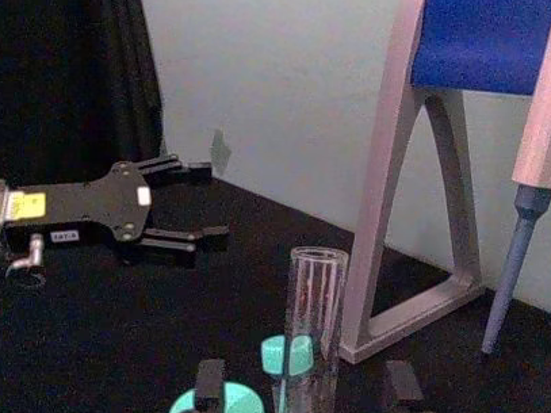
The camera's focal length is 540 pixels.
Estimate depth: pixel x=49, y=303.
51.7 cm
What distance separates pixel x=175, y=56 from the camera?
89.9 cm
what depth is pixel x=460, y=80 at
33.1 cm
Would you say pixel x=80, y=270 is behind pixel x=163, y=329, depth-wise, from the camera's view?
yes
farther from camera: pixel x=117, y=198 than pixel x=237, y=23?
no
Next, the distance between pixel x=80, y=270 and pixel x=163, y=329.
17.5 cm
